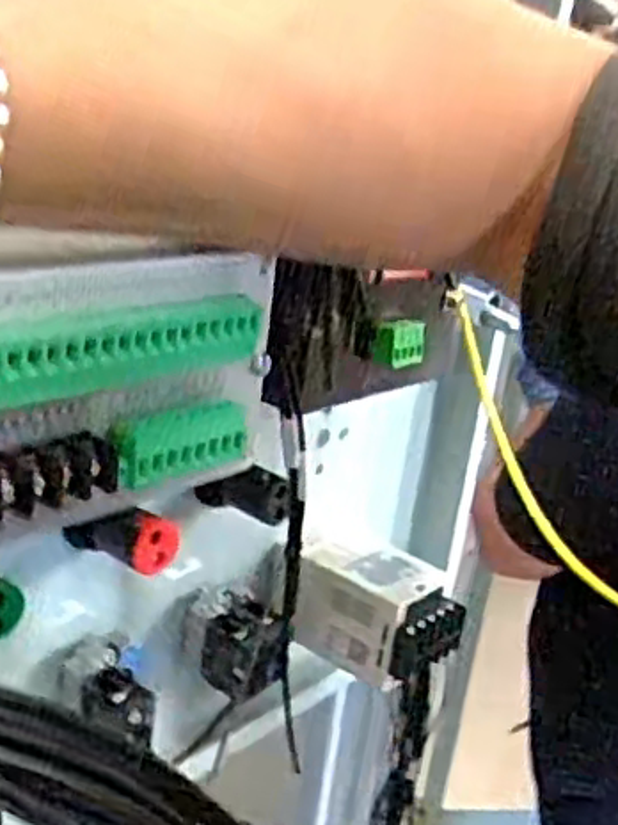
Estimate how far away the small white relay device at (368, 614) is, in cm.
46.3
